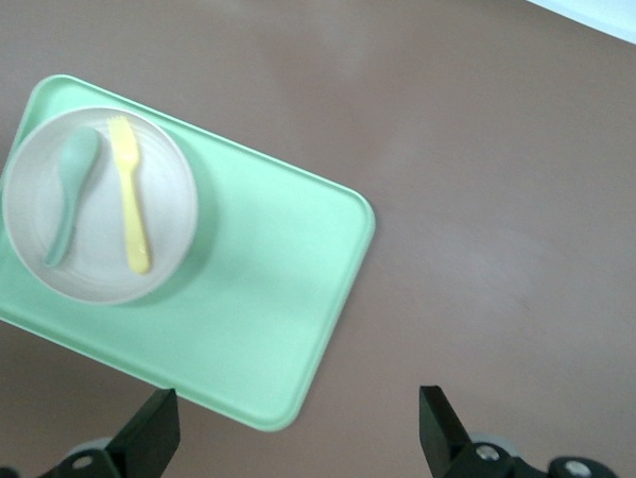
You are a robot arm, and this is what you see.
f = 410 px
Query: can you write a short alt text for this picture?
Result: a white dish holding a spoon and a yellow fork sits on a mint green tray, with dark gripper fingers at the bottom edge.
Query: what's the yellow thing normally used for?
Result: it's a fork, so it's for picking up and eating food.
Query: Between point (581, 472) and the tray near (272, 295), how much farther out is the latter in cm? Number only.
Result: 33.4
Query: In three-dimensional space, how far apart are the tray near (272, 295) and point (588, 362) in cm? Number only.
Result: 33.2
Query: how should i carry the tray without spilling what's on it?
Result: hold it by opposite edges and keep it level so nothing slides off.
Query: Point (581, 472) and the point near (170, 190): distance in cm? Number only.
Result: 40.2
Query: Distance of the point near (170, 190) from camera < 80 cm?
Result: yes
